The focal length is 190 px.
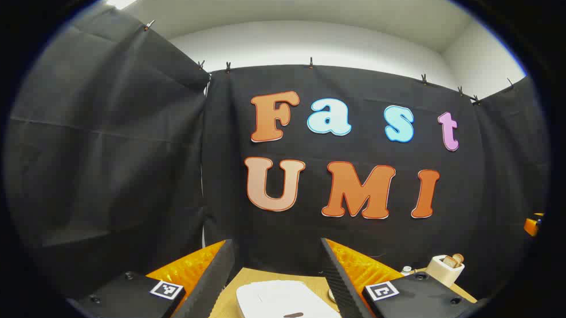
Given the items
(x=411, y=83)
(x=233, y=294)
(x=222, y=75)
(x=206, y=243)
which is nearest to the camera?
(x=233, y=294)

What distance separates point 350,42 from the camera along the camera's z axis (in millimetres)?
946

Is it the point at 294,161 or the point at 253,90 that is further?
the point at 253,90

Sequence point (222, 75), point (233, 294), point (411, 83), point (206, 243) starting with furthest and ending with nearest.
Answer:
point (222, 75), point (206, 243), point (411, 83), point (233, 294)

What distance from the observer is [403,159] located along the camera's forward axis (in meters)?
0.756

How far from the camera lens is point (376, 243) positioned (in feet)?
2.387

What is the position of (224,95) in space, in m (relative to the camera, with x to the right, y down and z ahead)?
(-0.360, -0.459, 1.046)

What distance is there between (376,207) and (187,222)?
971mm

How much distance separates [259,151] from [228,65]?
75.6cm

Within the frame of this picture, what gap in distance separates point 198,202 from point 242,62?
1.066m

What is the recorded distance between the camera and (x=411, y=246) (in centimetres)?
66.7

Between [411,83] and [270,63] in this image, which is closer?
[411,83]

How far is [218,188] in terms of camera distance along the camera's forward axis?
98.5cm

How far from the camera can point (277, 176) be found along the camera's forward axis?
0.899m

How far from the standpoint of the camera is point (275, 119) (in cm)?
94.2

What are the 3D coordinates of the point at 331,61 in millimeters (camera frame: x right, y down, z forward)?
(300, -675, 938)

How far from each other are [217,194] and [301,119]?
25.92 inches

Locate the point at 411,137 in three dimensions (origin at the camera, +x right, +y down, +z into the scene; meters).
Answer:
(0.653, -0.132, 0.759)

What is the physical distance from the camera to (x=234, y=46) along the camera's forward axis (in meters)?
1.085

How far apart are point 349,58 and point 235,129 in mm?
873

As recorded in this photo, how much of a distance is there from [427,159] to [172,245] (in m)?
1.375

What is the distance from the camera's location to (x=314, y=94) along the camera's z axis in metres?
0.911

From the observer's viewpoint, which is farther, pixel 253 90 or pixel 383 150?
pixel 253 90
